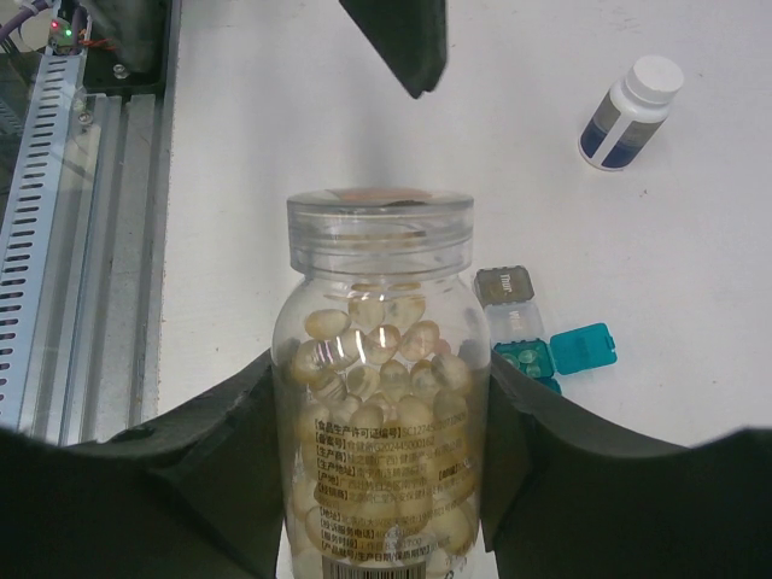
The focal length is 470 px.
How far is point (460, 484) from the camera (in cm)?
10.0
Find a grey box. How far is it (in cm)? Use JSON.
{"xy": [506, 286], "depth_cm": 34.3}
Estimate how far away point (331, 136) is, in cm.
41.8
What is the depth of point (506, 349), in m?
0.325
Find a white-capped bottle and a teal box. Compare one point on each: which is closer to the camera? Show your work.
White-capped bottle: pixel (630, 115), depth ≈ 36.6 cm
Teal box: pixel (531, 360), depth ≈ 32.2 cm
Depths: 32.2 < 36.6
Closer: teal box
